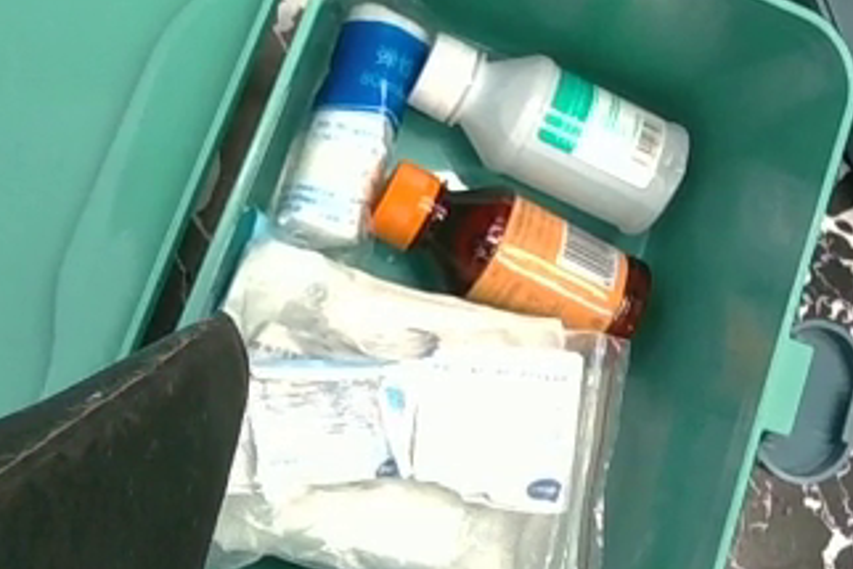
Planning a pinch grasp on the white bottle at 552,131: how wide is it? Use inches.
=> around 1.6 in
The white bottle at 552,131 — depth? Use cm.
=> around 36.2 cm
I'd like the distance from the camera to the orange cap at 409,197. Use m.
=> around 0.355 m
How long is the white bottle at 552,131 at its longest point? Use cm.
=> around 9.8 cm
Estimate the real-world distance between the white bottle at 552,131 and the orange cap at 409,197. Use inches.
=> around 2.1 in
